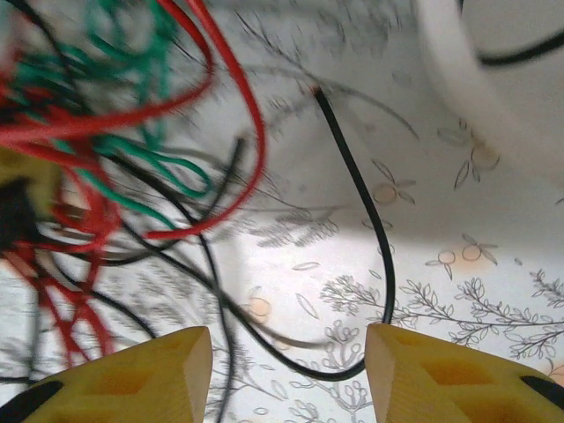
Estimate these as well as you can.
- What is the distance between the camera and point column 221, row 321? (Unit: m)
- 0.158 metres from the camera.
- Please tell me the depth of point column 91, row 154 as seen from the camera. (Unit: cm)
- 14.4 centimetres or so.
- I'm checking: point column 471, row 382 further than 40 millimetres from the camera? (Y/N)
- Y
